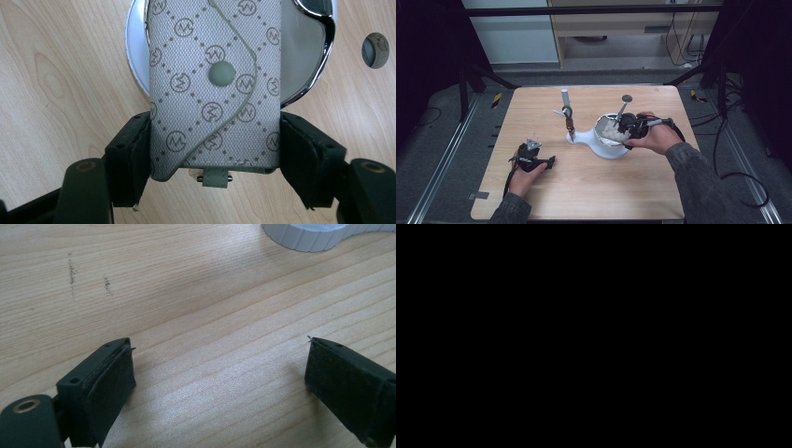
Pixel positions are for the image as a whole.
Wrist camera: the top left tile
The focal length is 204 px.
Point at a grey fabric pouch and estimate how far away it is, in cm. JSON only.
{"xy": [215, 76], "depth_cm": 8.3}
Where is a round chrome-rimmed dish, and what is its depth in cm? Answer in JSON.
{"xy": [304, 56], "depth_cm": 13.9}
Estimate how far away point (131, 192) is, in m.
0.069
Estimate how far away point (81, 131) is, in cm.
19.7
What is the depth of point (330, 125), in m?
0.268
